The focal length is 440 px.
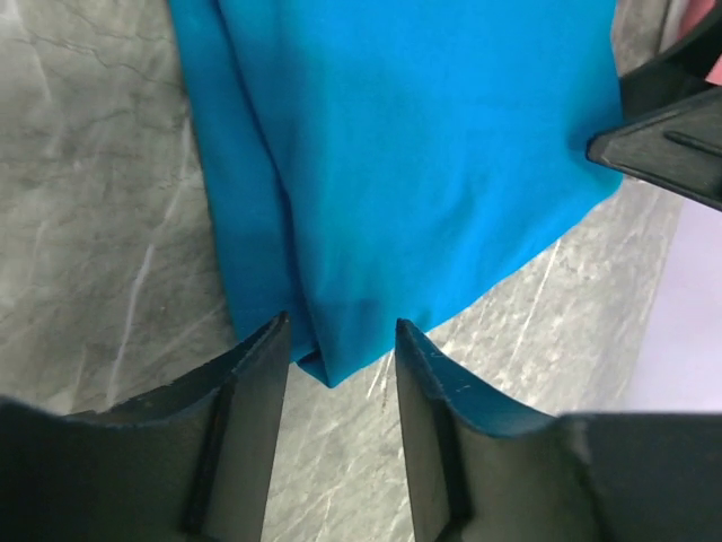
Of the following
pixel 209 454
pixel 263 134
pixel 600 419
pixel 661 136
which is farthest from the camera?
pixel 661 136

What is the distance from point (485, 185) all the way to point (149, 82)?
13.9cm

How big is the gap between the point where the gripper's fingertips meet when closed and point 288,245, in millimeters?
33

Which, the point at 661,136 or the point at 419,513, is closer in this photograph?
the point at 419,513

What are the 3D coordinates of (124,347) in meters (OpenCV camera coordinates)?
(-0.074, 0.023, 0.138)

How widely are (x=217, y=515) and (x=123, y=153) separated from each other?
3.90 inches

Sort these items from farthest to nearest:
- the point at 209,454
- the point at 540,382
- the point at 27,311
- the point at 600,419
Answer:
the point at 540,382 > the point at 27,311 > the point at 209,454 > the point at 600,419

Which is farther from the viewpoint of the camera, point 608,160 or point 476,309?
point 476,309

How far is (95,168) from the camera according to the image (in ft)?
0.39

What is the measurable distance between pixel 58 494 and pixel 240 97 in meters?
0.12

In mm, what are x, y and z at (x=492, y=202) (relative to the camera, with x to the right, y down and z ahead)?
(61, -33, 203)

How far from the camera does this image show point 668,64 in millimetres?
264

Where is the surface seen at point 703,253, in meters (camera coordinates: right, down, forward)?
(0.495, -0.029, 0.628)

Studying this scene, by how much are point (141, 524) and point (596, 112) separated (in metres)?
0.29

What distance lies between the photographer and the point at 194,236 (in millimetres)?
144

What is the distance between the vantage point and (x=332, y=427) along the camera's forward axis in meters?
0.22

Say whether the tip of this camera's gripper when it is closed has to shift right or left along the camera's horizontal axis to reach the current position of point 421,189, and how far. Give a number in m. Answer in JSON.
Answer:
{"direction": "right", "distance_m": 0.030}

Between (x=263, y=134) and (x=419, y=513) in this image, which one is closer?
(x=419, y=513)

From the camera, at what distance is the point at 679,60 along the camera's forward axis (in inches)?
10.32

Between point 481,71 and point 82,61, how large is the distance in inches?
5.89

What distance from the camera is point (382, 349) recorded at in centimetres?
17.5

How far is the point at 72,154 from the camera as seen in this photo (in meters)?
0.12

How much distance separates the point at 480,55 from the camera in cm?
18.7

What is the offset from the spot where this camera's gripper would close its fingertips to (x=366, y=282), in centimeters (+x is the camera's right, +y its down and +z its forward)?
(0.8, -1.4, 1.3)

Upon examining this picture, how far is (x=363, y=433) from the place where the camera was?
237 mm

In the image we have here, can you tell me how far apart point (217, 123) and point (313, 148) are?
0.03 m

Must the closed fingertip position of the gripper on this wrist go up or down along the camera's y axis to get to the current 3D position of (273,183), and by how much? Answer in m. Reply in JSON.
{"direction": "up", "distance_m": 0.047}
